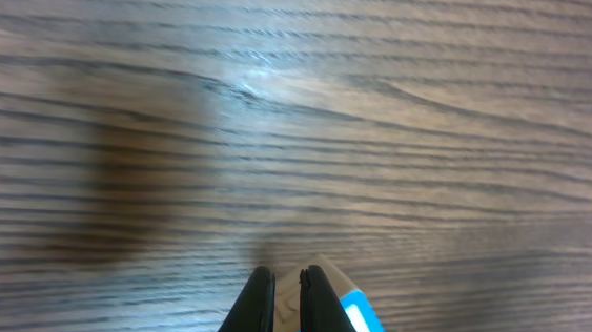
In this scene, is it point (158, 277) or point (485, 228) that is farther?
point (485, 228)

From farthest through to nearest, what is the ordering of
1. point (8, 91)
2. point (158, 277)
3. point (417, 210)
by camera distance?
point (417, 210)
point (158, 277)
point (8, 91)

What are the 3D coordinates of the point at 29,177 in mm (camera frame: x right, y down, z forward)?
(-78, 3, 96)

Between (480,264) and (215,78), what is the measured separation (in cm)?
14.2

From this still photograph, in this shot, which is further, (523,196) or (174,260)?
(523,196)

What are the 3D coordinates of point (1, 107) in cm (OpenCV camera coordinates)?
(-8.2, -1.6, 9.1)

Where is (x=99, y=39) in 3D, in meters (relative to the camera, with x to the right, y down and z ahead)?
(-0.058, -0.037, 0.097)

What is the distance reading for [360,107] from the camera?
0.129 meters

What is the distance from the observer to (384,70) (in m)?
0.130

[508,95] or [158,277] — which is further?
[508,95]

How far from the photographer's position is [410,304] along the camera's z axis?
5.87 inches

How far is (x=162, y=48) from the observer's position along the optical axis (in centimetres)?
10.3

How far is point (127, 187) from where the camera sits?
105mm

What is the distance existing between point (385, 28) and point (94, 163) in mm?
111

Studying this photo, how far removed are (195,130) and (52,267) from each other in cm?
6.0

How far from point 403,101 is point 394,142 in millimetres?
16

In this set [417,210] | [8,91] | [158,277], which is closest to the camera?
[8,91]

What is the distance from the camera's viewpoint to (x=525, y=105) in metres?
0.156

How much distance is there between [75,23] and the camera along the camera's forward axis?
0.311 ft

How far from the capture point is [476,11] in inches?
5.55

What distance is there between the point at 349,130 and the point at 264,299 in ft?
0.244

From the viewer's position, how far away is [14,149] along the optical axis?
0.308 feet

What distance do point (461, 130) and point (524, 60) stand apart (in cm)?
4.5
